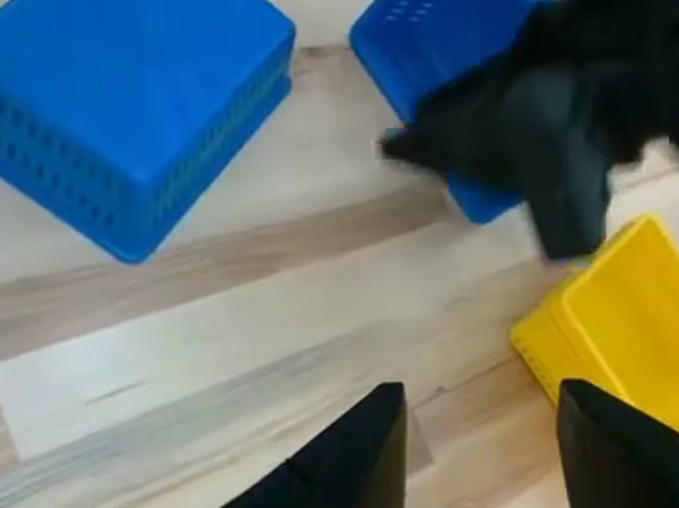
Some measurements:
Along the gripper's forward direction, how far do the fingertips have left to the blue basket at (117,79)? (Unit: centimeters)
18.8 cm
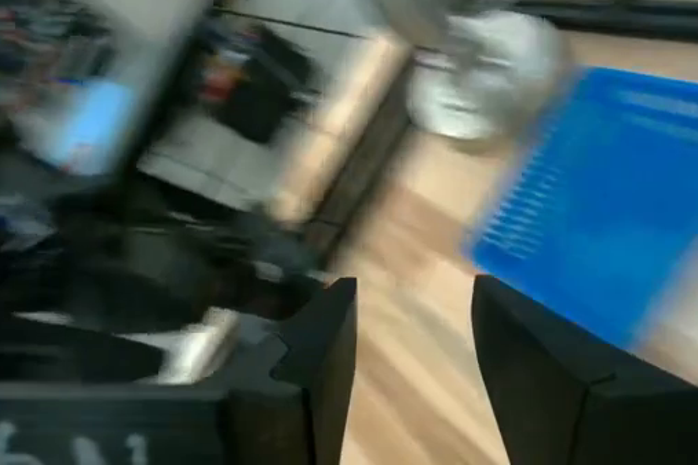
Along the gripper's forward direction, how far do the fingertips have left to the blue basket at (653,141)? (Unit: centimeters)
21.0 cm
